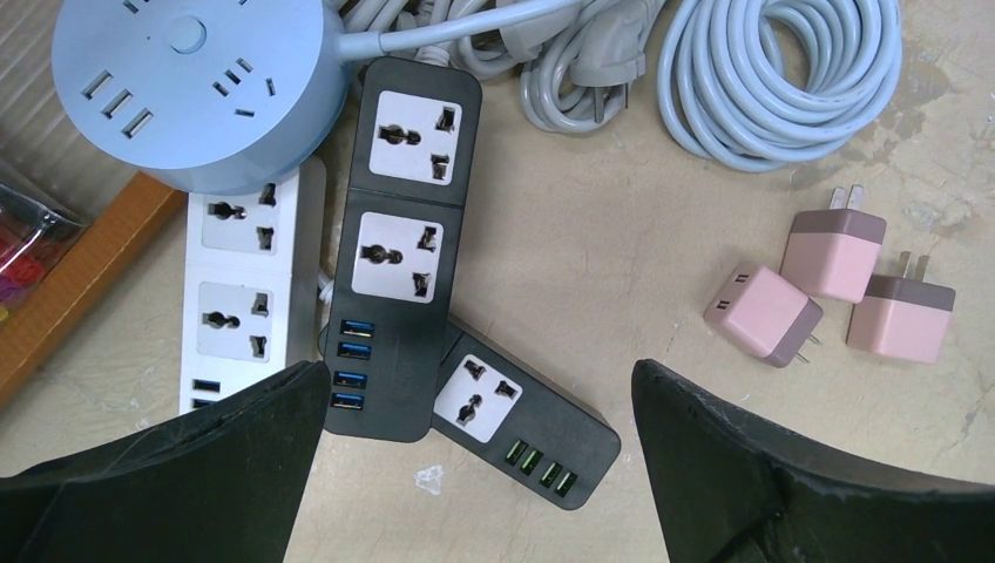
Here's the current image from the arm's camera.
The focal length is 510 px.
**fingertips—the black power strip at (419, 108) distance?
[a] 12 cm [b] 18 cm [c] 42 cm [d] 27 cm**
[a]

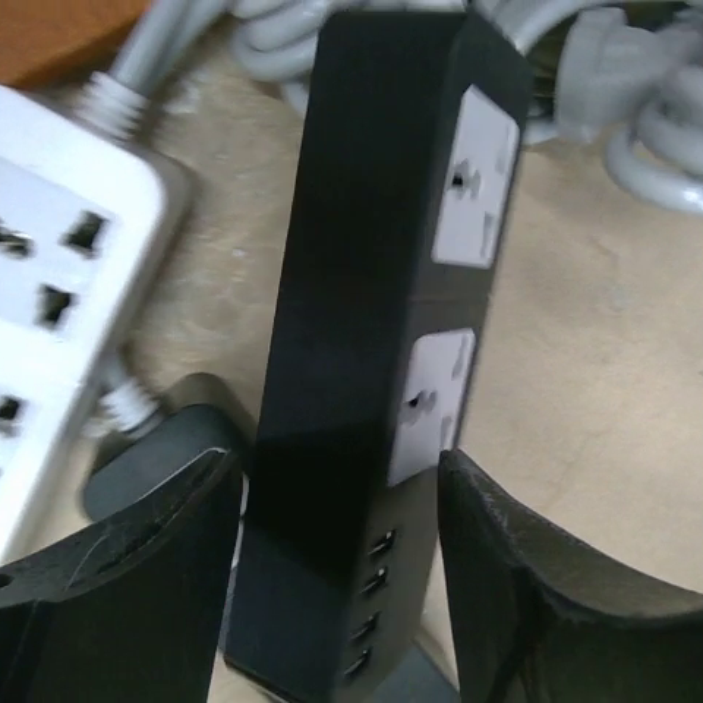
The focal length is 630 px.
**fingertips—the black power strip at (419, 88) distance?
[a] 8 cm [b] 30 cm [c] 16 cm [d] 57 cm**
[a]

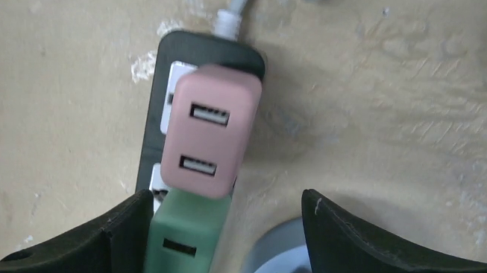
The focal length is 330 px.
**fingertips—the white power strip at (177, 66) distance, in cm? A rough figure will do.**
6 cm.

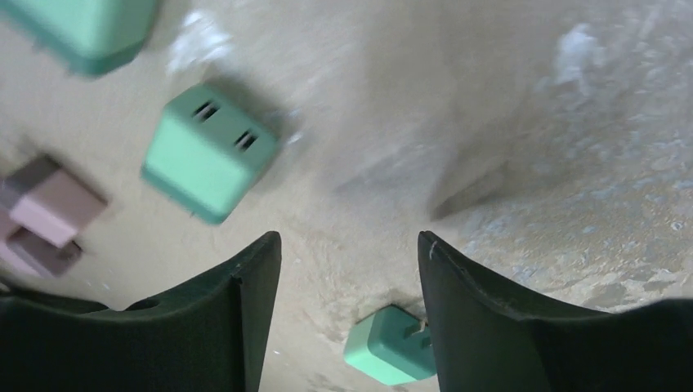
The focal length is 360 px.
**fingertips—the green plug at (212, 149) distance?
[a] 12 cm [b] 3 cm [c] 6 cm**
[c]

